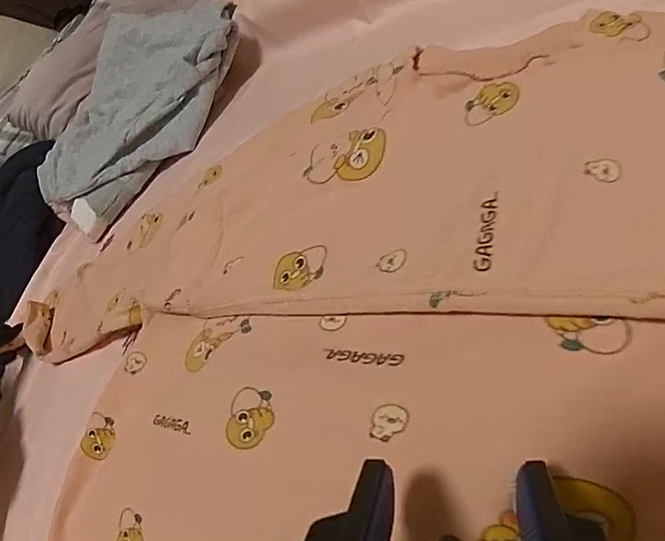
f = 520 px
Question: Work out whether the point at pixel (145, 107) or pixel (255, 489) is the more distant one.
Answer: The point at pixel (145, 107).

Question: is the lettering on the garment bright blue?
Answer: No, it's dark, brownish-black.

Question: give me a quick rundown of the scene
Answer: A peach-pink garment with yellow and white cartoon characters is spread out and partly folded on a light pink sheet. Grey and dark fabrics are piled at the upper left. Two dark gripper tips show at the bottom edge.

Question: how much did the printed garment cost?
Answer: Can't tell its price from the photo.

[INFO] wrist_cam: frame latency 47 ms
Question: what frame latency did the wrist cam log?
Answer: 47 ms

